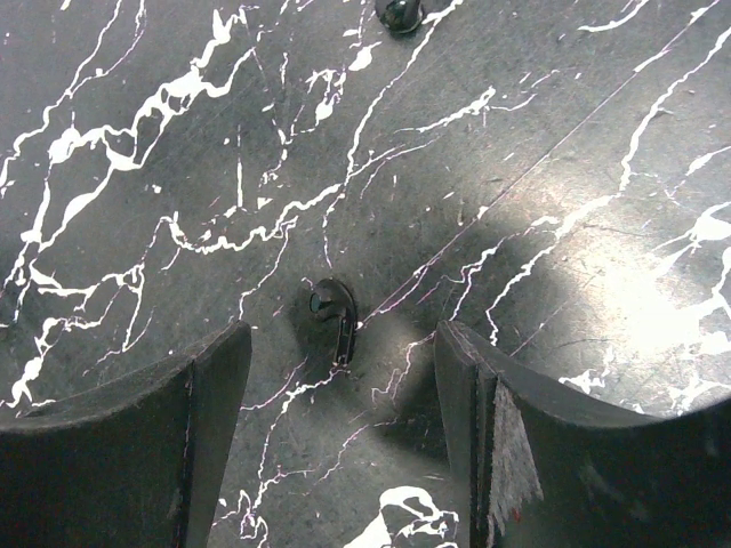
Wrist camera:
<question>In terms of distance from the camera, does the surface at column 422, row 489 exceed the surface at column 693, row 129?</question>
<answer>yes</answer>
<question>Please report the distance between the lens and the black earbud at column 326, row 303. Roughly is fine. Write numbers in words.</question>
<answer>sixteen centimetres</answer>
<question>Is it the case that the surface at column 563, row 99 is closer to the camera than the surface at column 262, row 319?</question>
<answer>yes</answer>
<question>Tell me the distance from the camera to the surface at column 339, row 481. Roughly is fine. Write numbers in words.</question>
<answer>seventeen centimetres</answer>
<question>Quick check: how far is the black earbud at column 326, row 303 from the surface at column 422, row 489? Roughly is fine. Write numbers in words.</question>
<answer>eight centimetres</answer>
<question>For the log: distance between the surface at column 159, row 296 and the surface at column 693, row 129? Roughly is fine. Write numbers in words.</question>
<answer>twenty centimetres</answer>
